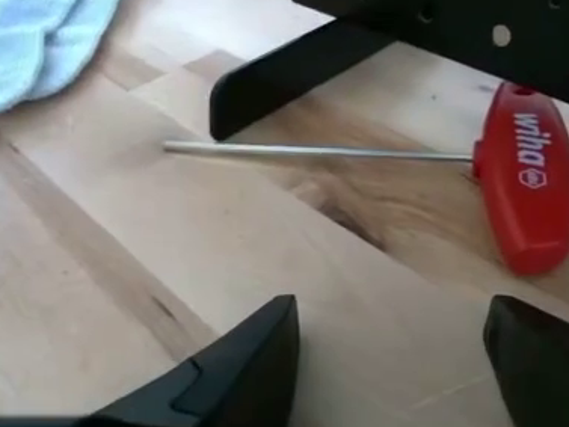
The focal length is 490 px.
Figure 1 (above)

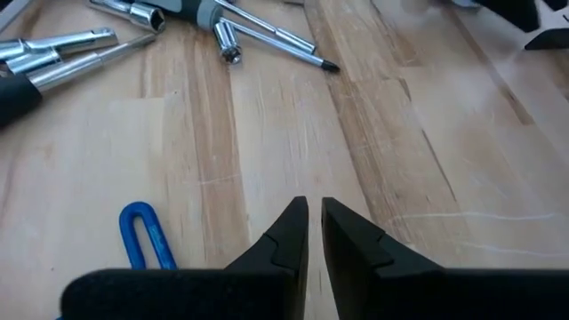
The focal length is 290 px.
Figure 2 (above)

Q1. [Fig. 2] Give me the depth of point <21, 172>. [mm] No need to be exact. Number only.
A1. 151

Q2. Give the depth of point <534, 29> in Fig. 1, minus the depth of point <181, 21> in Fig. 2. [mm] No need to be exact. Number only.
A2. -117

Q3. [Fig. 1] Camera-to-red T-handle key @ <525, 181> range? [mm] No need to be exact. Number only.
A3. 105

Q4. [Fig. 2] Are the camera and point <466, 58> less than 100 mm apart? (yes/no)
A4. No

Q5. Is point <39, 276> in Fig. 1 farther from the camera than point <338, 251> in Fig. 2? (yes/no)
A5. Yes

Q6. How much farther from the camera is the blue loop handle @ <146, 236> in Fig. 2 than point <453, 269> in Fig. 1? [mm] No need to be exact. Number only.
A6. 37

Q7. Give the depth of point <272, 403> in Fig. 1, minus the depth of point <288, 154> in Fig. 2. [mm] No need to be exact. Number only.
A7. -93

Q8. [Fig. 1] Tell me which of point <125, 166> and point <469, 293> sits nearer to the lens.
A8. point <469, 293>

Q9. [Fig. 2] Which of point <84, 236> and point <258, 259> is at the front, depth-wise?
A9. point <258, 259>

